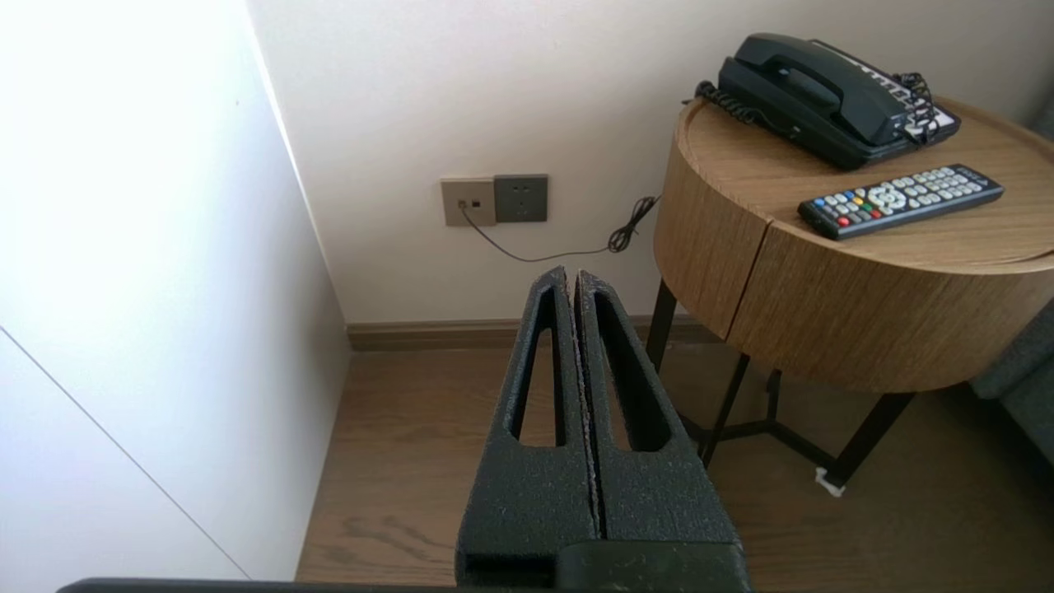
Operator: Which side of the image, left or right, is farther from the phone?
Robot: Left
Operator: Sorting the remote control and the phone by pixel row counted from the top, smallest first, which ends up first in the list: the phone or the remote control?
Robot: The phone
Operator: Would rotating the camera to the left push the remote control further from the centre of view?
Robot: Yes
